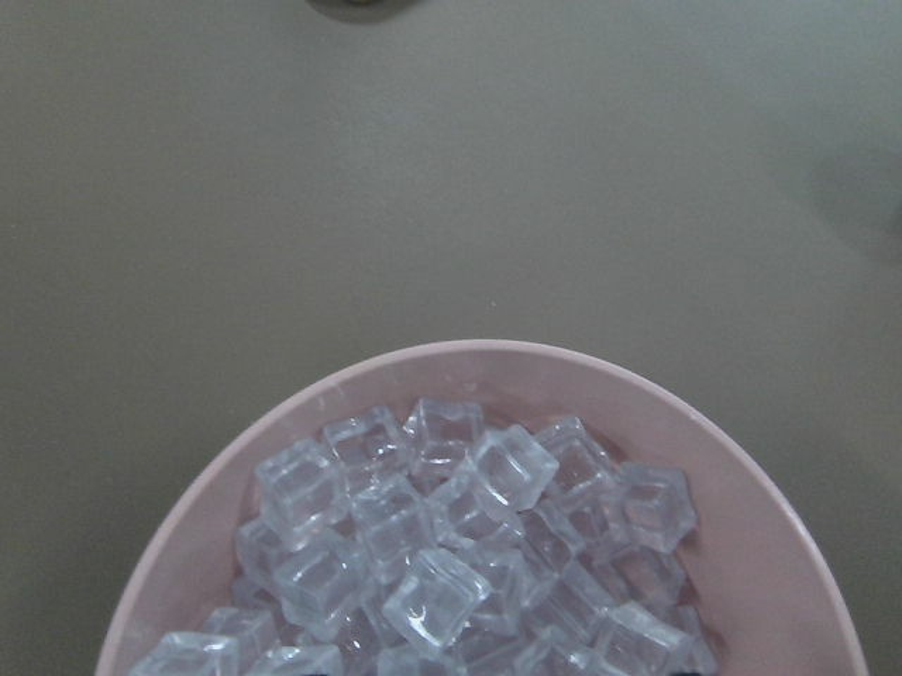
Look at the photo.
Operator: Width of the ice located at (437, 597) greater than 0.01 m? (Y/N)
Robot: Y
